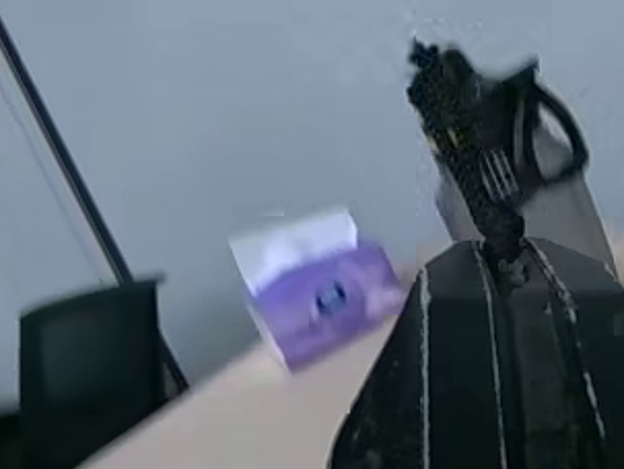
Q1. Which one is more in the foreground, the point at (x=268, y=262) or the point at (x=489, y=214)?
A1. The point at (x=489, y=214).

Q2. For this image, determine the depth of the point at (x=468, y=348).
A2. Approx. 7.0 cm.

Q3. Check whether the point at (x=264, y=270) lies at a greater depth than the point at (x=373, y=430). Return a boolean.
A3. True

Q4. How long would a straight line from the point at (x=373, y=430) to the point at (x=264, y=270) be?
A4. Approx. 63.1 cm.

Q5. Tell me how far it is between the point at (x=534, y=107) and the point at (x=268, y=262).
A5. Approx. 33.5 cm.

